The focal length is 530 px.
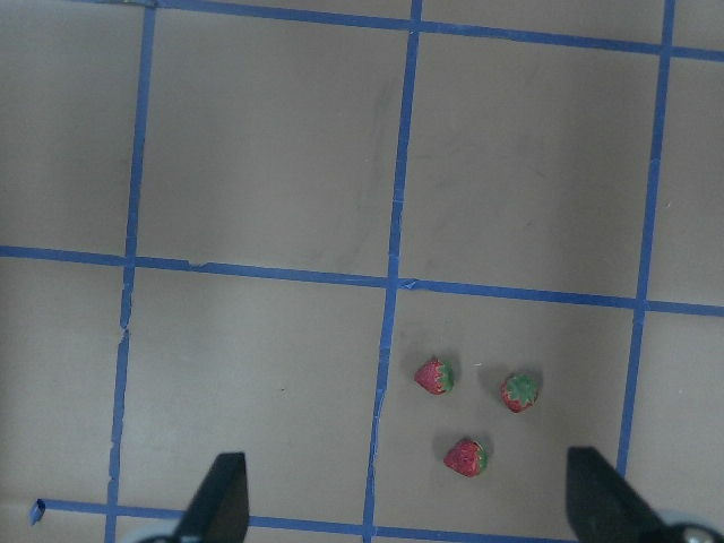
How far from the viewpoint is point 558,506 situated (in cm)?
50.0

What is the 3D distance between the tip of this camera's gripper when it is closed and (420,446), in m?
0.354

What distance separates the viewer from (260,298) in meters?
0.487

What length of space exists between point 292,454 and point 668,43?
519 millimetres

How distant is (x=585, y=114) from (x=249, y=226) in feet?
1.075

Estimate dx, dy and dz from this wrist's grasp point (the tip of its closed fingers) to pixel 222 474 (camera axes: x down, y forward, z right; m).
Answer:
(-0.007, -0.029, -0.048)

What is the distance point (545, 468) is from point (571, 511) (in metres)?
0.394

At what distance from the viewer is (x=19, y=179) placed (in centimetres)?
47.9

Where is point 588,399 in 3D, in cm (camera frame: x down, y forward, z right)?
(12.0, 49.7, 21.3)

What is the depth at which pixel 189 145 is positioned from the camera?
481 millimetres

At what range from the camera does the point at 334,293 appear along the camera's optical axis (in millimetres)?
488

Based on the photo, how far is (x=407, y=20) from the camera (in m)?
0.481

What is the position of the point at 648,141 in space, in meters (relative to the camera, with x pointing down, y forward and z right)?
(-0.123, 0.487, 0.265)

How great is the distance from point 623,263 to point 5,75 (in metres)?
0.596

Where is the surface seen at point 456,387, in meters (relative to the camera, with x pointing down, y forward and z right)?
(0.107, 0.495, 0.087)

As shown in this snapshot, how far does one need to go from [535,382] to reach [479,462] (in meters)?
0.090

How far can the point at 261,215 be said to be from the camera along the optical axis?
0.484m

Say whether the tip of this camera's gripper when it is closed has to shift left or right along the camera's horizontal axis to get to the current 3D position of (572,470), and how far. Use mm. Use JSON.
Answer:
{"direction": "right", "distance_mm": 44}

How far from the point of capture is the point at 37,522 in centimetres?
49.1

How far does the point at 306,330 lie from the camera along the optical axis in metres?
0.489

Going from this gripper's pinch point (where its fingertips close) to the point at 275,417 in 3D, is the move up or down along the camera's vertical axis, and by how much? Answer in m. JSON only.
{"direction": "down", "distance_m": 0.077}

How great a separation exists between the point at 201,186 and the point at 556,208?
32.8 centimetres
